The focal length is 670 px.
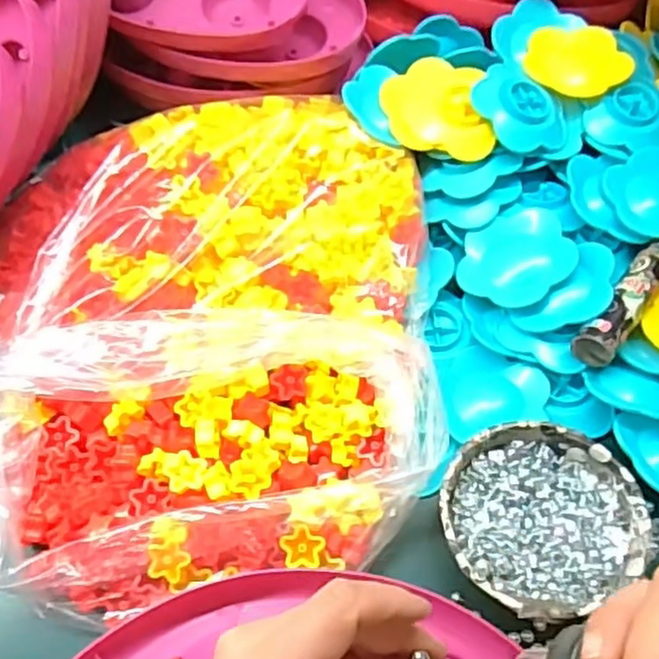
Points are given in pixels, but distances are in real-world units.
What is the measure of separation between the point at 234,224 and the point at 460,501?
0.809 feet

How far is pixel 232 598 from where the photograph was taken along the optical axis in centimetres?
37.5

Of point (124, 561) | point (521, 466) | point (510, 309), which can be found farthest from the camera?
point (510, 309)

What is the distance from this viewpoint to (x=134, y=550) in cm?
38.8

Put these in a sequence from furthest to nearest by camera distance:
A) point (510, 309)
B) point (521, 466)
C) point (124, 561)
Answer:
point (510, 309) > point (521, 466) > point (124, 561)

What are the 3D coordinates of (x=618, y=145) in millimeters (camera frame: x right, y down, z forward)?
(217, -137, 533)

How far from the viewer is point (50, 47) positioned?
0.419 m

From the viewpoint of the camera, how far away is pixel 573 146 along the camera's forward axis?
534 millimetres

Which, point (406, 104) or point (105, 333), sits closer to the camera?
point (105, 333)

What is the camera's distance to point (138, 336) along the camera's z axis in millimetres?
412

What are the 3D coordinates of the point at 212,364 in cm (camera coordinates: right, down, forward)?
(-7.6, 2.3, 42.6)

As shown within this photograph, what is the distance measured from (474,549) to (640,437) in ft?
0.486

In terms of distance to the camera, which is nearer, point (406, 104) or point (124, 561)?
point (124, 561)

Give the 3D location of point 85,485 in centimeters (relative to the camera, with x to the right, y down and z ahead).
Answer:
(-15.9, 10.1, 41.7)

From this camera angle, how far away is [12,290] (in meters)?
0.461

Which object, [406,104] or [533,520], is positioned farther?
[406,104]

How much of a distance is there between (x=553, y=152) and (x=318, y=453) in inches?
11.41

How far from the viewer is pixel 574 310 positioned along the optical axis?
1.564 feet

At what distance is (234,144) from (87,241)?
0.130 m

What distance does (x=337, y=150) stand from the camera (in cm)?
52.0

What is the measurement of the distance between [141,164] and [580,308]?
325 mm

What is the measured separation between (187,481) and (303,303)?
160 millimetres

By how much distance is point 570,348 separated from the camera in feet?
1.544
